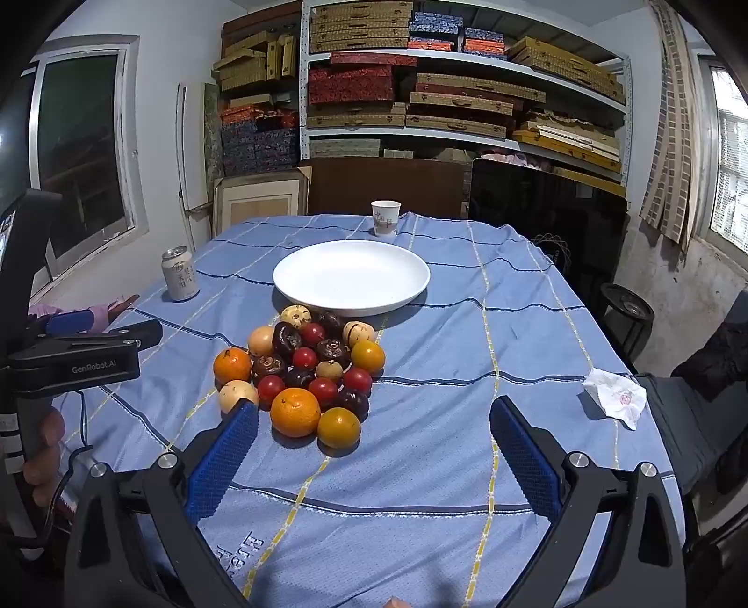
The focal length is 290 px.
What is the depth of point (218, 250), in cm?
61.9
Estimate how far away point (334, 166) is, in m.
1.39
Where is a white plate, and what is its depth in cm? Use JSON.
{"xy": [344, 277], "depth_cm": 49.7}
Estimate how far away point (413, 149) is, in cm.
137.3
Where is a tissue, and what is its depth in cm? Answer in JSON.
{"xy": [608, 387], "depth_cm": 24.3}
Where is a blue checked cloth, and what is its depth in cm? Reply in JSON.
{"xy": [391, 518], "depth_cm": 18.1}
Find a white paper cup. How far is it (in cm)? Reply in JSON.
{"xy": [385, 212], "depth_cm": 65.4}
